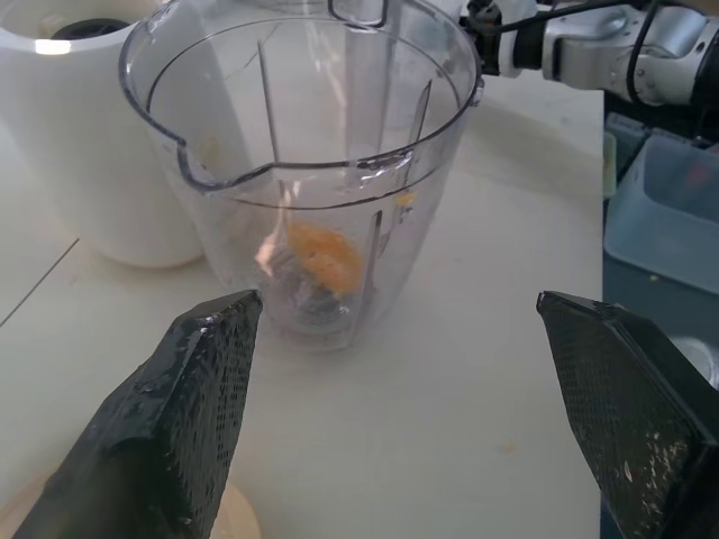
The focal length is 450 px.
| camera-to-point (x=63, y=32) distance | 25.0 cm |
| depth of point (x=235, y=383) | 8.2 cm |
| point (x=511, y=175) camera depth | 39.1 cm |
| d(point (x=626, y=321), point (x=63, y=32)) | 31.1 cm |
| camera-to-point (x=595, y=170) distance | 40.4 cm |
| farther of point (x=700, y=385) and point (x=579, y=352) | point (x=579, y=352) |
| line length point (x=511, y=175) to point (x=235, y=383) | 36.4 cm |
